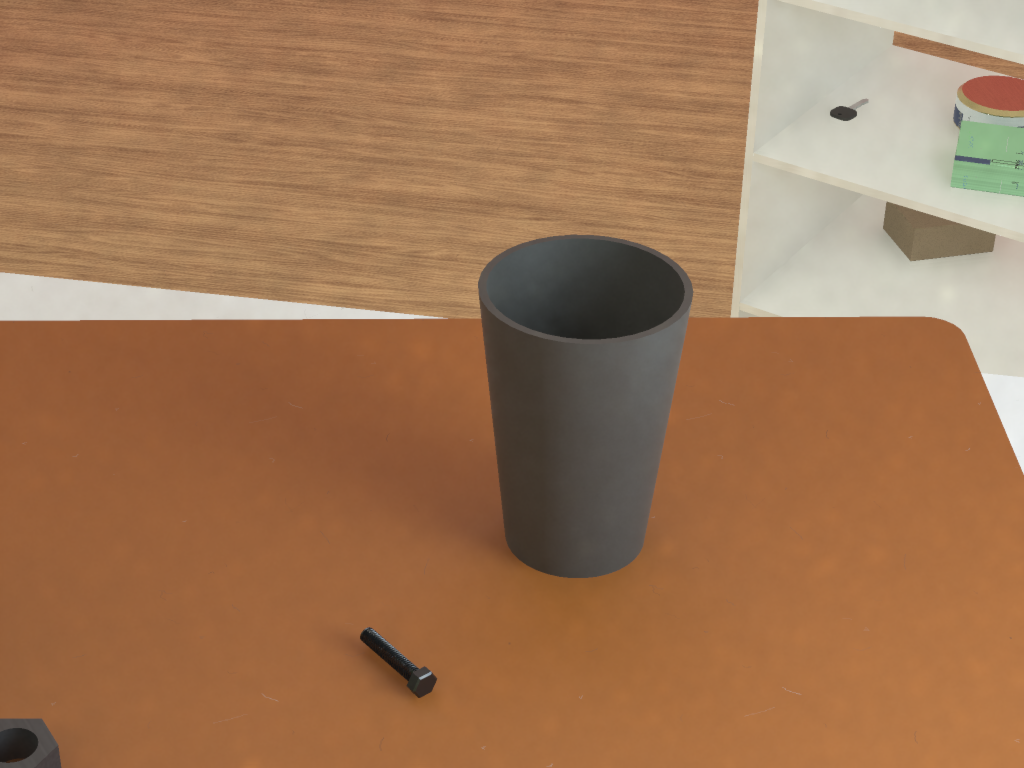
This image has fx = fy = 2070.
depth order the surface at (x=791, y=515) vs the surface at (x=133, y=745) - farther:
surface at (x=791, y=515)
greater camera distance (the cup seen at (x=580, y=393), the surface at (x=515, y=212)):
surface at (x=515, y=212)
estimated depth of the bolt seen at (x=400, y=663) (mm):
723
